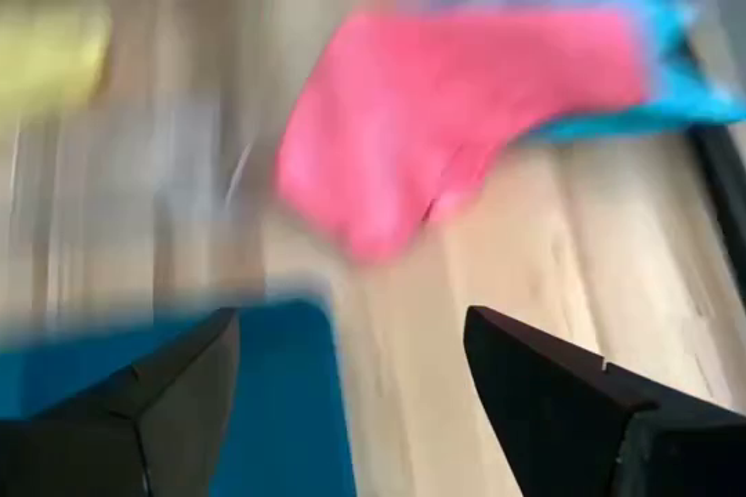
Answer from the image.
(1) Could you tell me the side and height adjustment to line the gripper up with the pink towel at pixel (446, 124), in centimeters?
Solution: 8.5 cm right, 2.6 cm up
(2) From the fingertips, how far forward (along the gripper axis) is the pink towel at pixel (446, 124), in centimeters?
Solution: 24.4 cm
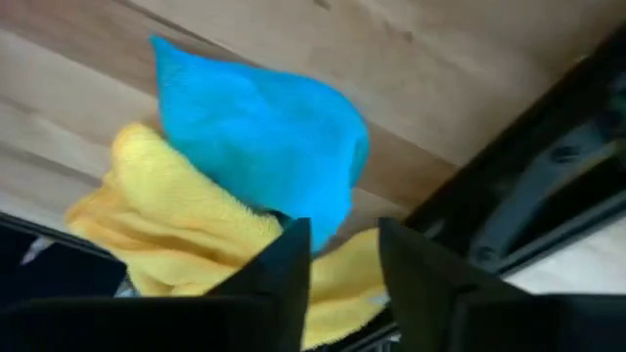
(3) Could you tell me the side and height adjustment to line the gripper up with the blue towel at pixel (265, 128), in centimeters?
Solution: 3.8 cm left, 2.2 cm up
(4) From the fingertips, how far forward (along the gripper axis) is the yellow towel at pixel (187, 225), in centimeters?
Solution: 5.7 cm
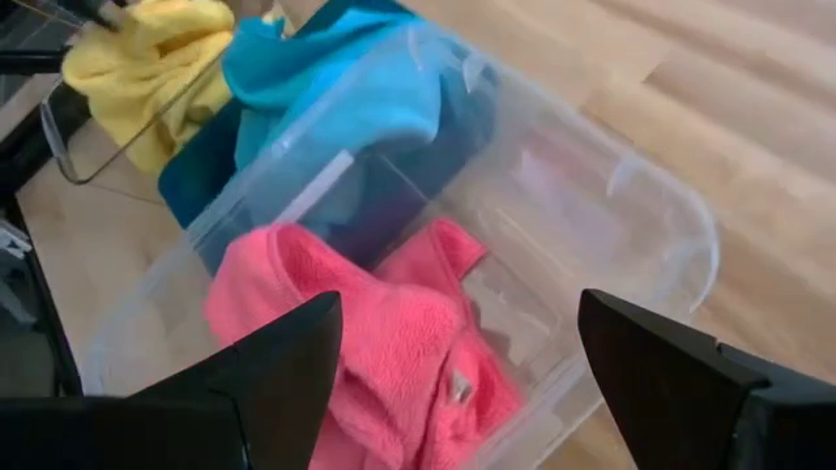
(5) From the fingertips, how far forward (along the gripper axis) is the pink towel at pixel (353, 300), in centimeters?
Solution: 10.9 cm
